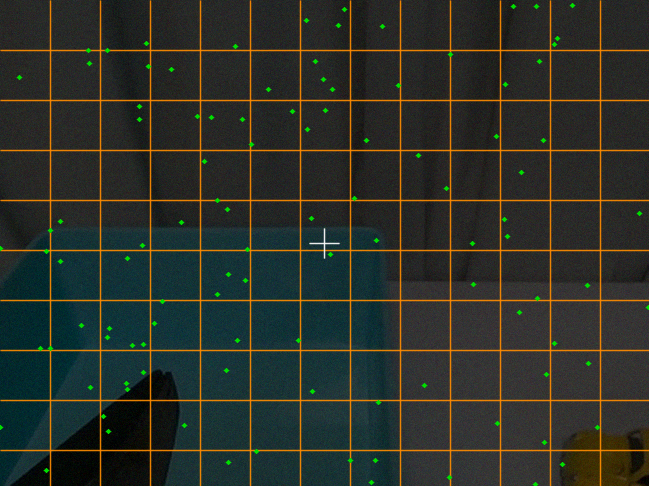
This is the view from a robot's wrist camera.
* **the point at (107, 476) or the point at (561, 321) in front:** the point at (107, 476)
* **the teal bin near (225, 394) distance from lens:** 17.7 in
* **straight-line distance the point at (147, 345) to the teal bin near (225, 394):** 3.4 in
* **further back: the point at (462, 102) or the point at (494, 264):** the point at (494, 264)
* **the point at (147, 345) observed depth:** 19.5 in
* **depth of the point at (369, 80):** 17.7 in
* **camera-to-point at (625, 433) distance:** 16.1 in
